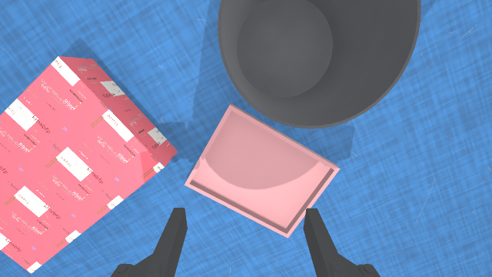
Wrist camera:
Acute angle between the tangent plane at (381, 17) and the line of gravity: 1°
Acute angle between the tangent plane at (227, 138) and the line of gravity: 90°
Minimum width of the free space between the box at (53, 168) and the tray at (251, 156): 2.1 centimetres
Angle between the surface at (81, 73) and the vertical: 1°
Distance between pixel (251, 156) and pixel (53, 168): 16.8 centimetres
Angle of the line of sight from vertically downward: 16°
